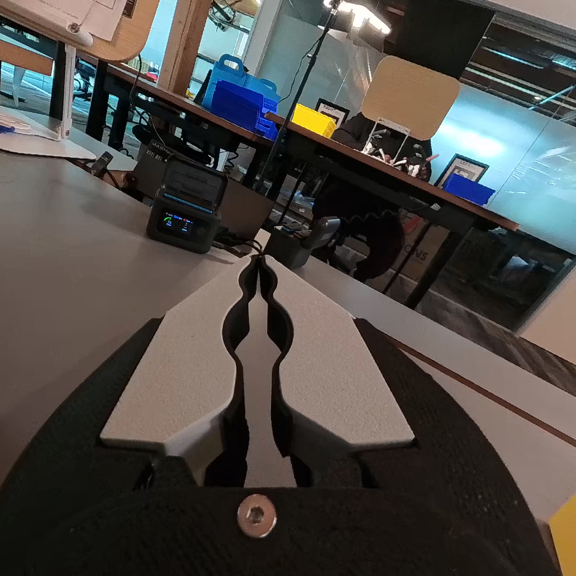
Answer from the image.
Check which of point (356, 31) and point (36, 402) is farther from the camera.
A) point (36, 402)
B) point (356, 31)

B

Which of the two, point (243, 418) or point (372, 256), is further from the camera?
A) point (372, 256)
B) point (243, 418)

A

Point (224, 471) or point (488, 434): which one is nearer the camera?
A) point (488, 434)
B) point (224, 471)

B

